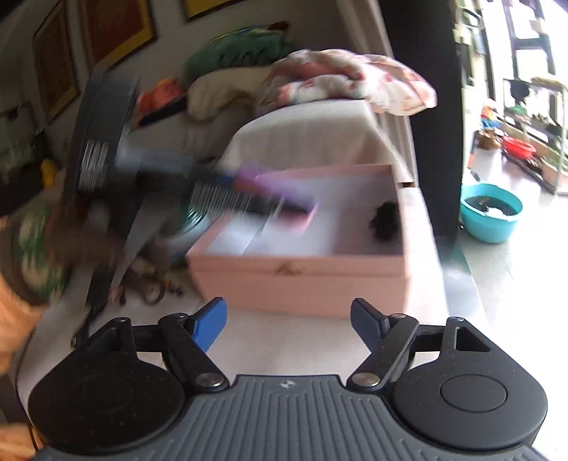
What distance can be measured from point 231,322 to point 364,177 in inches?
9.72

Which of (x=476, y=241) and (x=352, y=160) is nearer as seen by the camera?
(x=352, y=160)

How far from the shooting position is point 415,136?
84.9 cm

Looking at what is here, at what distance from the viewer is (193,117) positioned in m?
1.01

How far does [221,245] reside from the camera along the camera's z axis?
0.948 feet

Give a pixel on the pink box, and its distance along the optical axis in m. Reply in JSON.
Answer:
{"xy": [301, 280], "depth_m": 0.208}

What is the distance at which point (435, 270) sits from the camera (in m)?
0.24

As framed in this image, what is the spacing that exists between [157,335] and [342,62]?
611 millimetres

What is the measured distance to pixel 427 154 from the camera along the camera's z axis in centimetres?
87.8

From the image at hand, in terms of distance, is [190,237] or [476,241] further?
[476,241]

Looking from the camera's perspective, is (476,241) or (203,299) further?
(476,241)

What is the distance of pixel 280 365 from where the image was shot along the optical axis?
19.7 centimetres

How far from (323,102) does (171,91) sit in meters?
1.04

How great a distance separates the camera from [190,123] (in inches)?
42.25

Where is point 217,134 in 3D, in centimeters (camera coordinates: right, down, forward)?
(-30.7, -46.1, 106.8)

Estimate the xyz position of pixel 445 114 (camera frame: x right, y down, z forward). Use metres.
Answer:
(0.579, -0.464, 0.767)

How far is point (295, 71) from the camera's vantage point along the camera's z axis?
0.57 m

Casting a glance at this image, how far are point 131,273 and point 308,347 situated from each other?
10.57 inches
